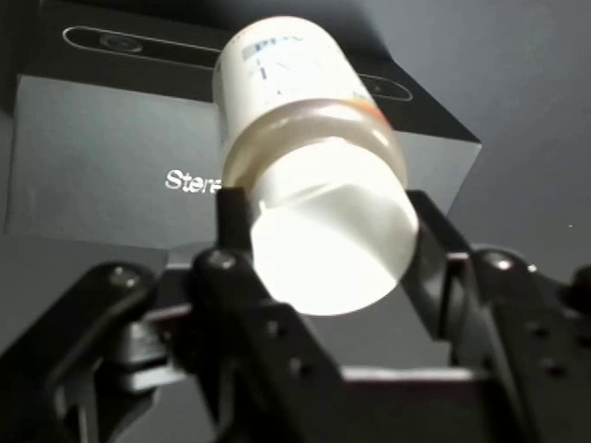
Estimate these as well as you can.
**For my lab report, what is the width of the white bottle located at <313, 153> in cm? Round it.**
about 4 centimeters

